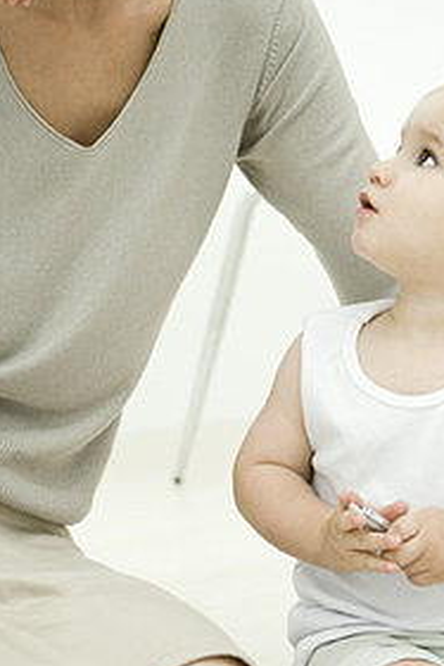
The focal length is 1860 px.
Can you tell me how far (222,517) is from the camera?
228cm

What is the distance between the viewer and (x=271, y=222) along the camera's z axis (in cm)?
299

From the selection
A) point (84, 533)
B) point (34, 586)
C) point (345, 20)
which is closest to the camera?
point (34, 586)

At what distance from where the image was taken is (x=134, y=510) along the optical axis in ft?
7.72

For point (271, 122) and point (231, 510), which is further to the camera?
point (231, 510)

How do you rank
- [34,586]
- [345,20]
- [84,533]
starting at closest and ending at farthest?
1. [34,586]
2. [84,533]
3. [345,20]

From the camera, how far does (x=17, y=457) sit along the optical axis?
1.39 metres

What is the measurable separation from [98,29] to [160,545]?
2.90ft

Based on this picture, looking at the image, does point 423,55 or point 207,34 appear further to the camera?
point 423,55

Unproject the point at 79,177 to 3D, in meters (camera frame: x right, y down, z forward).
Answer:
(-0.10, -0.11, 1.36)

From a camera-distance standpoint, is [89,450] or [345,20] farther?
[345,20]

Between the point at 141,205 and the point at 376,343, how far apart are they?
204mm

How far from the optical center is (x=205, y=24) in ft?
4.63

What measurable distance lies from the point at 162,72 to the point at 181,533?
92 cm

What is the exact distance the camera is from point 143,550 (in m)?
2.12

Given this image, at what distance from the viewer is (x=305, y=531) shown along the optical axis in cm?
131

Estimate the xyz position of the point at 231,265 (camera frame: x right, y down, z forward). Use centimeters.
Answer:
(1, -9, 241)

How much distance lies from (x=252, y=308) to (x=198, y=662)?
1765 millimetres

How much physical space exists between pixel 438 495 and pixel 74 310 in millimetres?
298

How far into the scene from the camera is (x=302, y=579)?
1394 millimetres

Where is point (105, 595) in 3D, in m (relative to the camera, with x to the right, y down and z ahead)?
(-0.08, 0.19, 1.32)

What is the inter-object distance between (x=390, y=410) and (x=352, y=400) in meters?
0.03

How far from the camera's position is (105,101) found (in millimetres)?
1392
